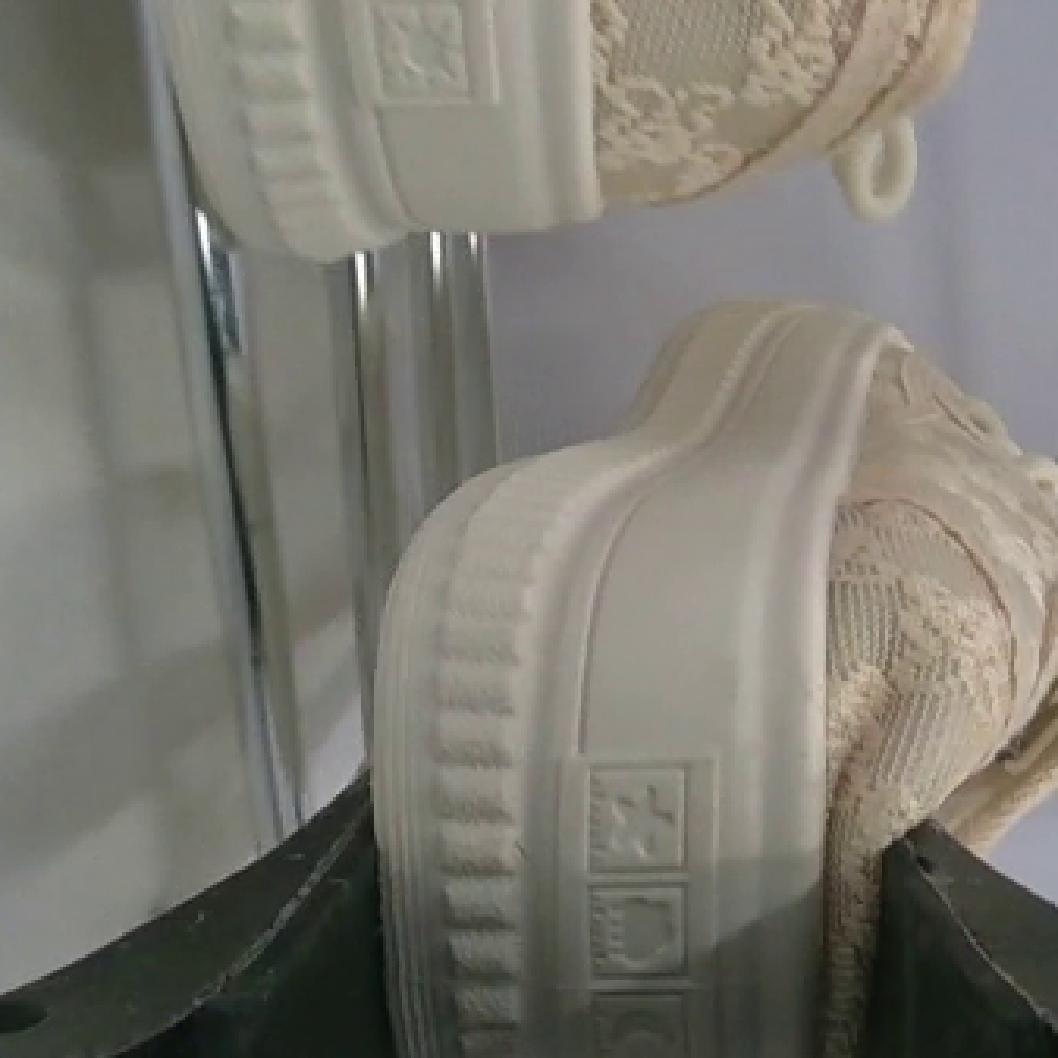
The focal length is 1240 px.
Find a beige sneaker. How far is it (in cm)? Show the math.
Pixel: (406, 45)
Opposite edges: (171, 62), (959, 62)
Apparent span = 959 - 171 = 788 px
Actual span ≈ 8.6 cm
Depth = focal length · actual span / apparent span = 1240 · 8.6 / 788 = 13.5 cm
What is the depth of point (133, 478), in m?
0.189
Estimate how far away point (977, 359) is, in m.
0.365
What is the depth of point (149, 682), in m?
0.199
